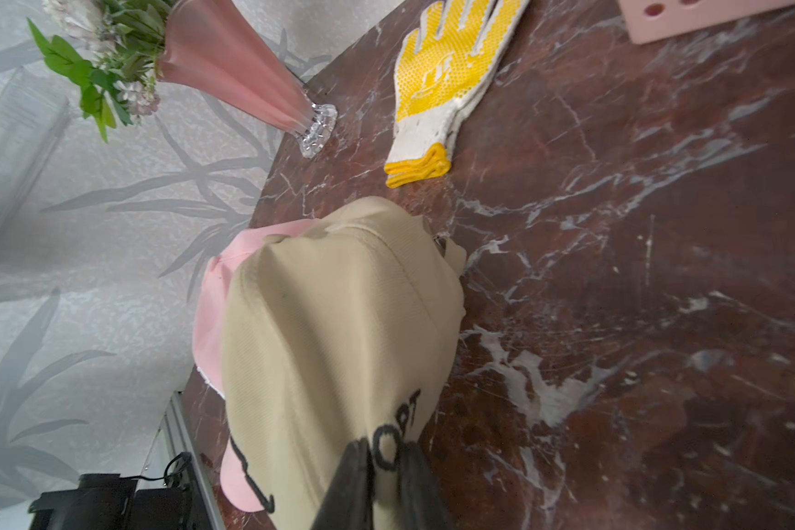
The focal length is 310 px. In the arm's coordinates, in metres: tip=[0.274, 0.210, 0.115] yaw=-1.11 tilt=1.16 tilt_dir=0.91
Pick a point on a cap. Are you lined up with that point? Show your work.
Cap: pixel (340, 333)
Spot straight below the gripper: (529, 459)
Offset right in the picture ~ -0.005 m
Offset up in the picture ~ 0.033 m
Picture right, in the arm's axes = (cos(yaw), sin(yaw)) = (cos(-1.11), sin(-1.11)) = (0.445, -0.896)
Picture up, in the arm's axes = (-sin(yaw), cos(yaw)) = (0.896, 0.445)
Move = offset right * picture right + offset up * picture up = -0.005 * (0.445, -0.896) + 0.033 * (0.896, 0.445) = (0.027, 0.019) m
Target = tip + move = (0.274, 0.210) + (0.027, 0.019) = (0.301, 0.229) m
Length of the move = sqrt(0.027**2 + 0.019**2) = 0.033 m
Lined up (within 0.02 m)? 0.033 >= 0.02, so no
